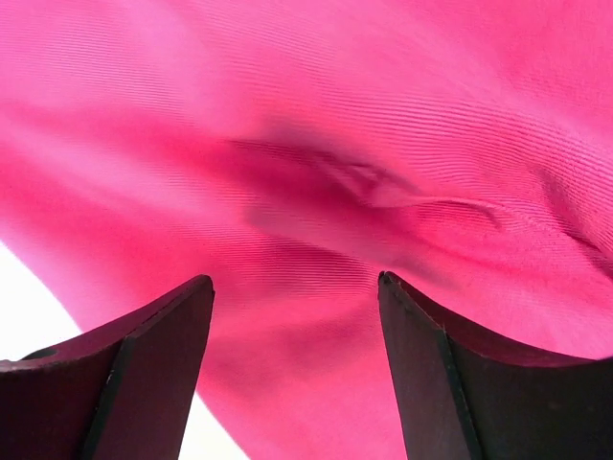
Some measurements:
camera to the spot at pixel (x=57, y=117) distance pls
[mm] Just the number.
197
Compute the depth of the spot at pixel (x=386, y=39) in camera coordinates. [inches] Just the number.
5.9
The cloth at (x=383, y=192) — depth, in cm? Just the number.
16.9
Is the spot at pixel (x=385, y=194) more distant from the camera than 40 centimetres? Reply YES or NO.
NO.
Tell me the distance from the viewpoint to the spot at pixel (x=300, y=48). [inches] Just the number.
6.2
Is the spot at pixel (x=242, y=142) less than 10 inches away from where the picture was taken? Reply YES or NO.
YES.
